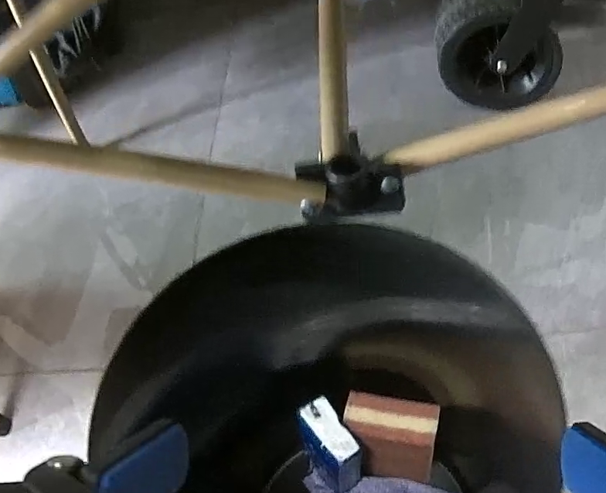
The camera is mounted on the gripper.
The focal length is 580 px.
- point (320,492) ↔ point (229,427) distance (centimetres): 11.2
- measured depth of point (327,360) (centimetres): 40.1
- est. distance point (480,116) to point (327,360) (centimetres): 48.4
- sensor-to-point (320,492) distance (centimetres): 44.0
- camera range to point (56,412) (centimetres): 56.5
